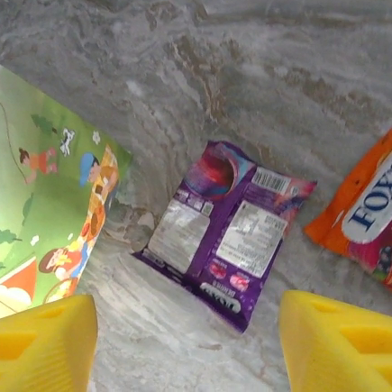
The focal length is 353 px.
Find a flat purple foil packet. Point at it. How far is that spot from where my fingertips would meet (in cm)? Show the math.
Where the fingertips would meet: at (188, 309), depth ≈ 9.3 cm
Flat purple foil packet: at (224, 230), depth ≈ 34.5 cm
Forward = object depth - fingertip depth = 34.5 - 9.3 = 25.2 cm
Right of the fingertips ≈ 3.8 cm
Down from the fingertips ≈ 1.7 cm
Distance = sqrt(forward^2 + right^2 + down^2) = sqrt(25.2^2 + 3.8^2 + 1.7^2) = 25.5 cm
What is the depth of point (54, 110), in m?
0.30
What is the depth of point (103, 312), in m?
0.39
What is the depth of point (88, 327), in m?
0.09
